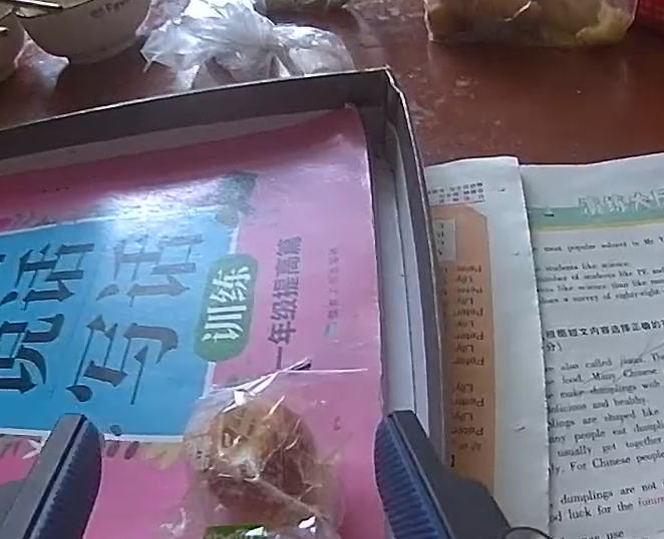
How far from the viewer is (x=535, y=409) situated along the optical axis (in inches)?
7.37

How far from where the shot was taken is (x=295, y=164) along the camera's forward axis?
274 mm

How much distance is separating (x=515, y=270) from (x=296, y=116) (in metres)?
0.129

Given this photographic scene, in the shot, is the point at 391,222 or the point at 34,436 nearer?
the point at 34,436

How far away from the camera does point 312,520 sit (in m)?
0.132

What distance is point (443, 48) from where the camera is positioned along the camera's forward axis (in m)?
0.379

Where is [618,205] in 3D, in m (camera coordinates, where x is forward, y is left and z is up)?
(0.251, -0.128, 0.027)

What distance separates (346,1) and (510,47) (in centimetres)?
14.2

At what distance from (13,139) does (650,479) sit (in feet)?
1.103

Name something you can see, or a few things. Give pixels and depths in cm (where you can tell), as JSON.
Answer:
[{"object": "clear-wrapped bun", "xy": [264, 468]}, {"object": "box", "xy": [132, 302], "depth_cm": 23.2}]

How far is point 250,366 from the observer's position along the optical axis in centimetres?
20.4

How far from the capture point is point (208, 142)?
0.301m

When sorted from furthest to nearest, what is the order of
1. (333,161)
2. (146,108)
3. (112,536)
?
(146,108) > (333,161) > (112,536)

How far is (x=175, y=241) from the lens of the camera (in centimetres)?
25.4

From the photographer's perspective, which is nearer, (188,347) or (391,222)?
(188,347)

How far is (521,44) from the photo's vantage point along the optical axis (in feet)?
1.201

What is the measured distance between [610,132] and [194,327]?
228mm

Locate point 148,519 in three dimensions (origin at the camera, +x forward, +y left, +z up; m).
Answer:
(0.167, 0.053, -0.075)
